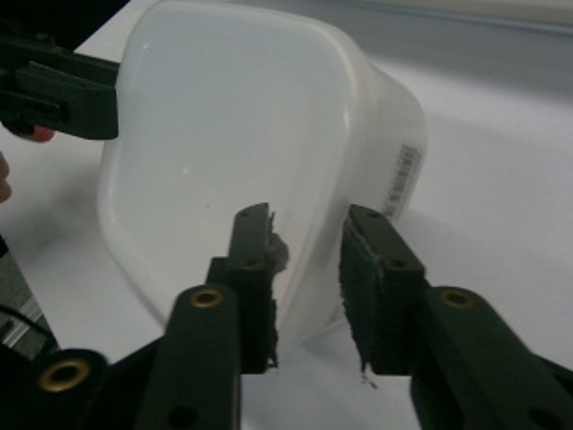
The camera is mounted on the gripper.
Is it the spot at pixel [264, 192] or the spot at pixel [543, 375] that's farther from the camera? The spot at pixel [264, 192]
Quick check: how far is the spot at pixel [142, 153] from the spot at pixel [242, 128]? 67 millimeters
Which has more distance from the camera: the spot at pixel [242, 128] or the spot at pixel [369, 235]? The spot at pixel [242, 128]
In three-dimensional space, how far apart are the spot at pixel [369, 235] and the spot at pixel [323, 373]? 99 millimeters
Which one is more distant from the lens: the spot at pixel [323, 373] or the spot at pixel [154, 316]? The spot at pixel [154, 316]
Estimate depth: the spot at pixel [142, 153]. 169 millimeters
